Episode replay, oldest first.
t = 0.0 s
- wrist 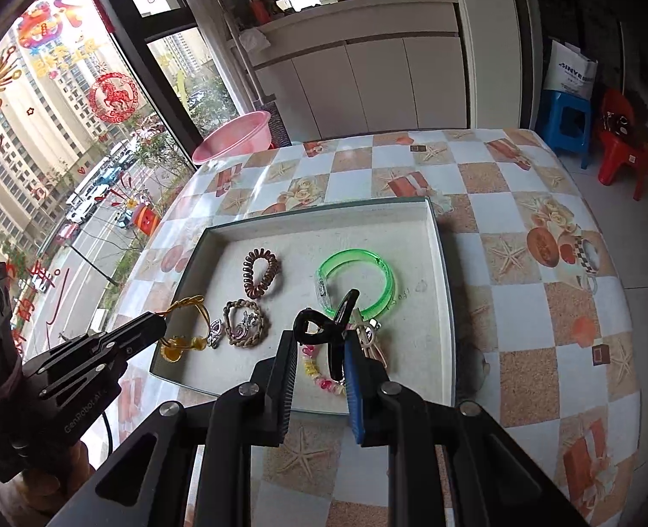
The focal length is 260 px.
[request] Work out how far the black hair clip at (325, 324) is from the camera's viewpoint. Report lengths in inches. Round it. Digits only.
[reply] 5
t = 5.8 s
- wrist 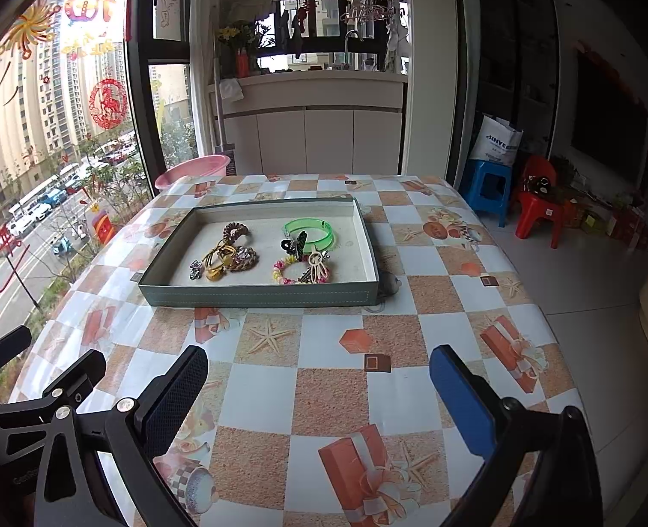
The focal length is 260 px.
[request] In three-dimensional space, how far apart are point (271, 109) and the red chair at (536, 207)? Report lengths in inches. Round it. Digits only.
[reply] 71
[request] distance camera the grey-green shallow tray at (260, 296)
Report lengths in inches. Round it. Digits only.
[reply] 11
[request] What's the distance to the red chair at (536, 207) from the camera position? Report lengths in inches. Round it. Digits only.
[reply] 51
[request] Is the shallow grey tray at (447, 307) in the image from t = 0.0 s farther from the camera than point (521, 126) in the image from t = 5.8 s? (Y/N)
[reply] N.
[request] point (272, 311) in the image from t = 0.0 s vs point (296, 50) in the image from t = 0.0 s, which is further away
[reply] point (296, 50) in the image from t = 0.0 s
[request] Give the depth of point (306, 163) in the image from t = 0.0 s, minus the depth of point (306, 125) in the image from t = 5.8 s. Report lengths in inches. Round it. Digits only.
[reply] -39
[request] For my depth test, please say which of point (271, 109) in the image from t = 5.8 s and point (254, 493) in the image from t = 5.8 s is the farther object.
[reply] point (271, 109) in the image from t = 5.8 s
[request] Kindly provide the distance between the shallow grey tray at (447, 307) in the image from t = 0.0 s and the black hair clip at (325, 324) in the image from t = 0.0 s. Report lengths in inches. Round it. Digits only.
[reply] 5
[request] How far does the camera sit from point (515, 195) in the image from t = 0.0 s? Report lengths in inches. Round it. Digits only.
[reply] 10
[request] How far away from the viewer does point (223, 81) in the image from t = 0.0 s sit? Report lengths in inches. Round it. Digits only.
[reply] 46
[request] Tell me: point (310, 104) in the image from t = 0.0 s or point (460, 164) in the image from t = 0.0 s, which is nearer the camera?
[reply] point (460, 164) in the image from t = 0.0 s
